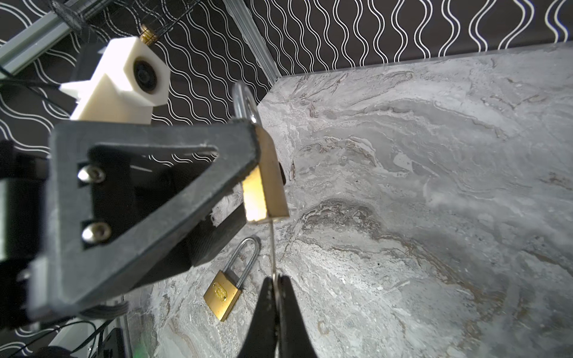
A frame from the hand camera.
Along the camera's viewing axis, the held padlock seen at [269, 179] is 8.4 cm out.
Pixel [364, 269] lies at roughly 24.3 cm from the camera.
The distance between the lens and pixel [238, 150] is 7.6 cm.
